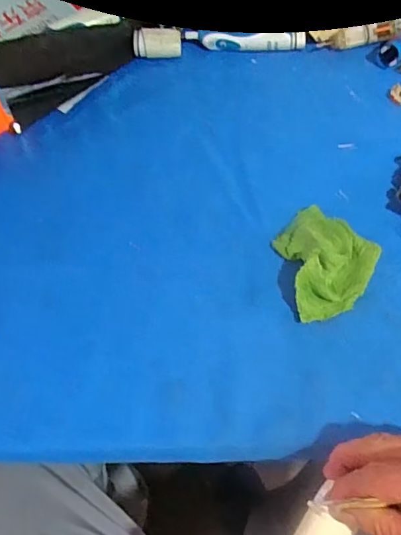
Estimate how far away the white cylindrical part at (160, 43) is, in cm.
59.5
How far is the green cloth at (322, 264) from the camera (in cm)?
42.9
